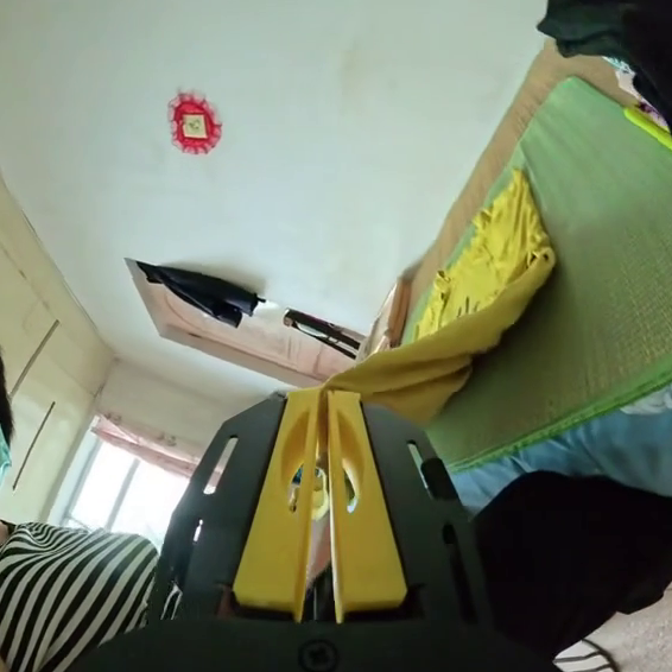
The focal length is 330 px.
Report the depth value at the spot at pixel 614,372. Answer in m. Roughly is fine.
0.3
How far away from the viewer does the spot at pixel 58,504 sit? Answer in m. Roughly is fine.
3.2
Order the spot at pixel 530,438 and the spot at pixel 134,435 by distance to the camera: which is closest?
spot at pixel 530,438
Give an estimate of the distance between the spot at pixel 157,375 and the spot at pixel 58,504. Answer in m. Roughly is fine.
2.3
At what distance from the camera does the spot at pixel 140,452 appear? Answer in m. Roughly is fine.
3.7
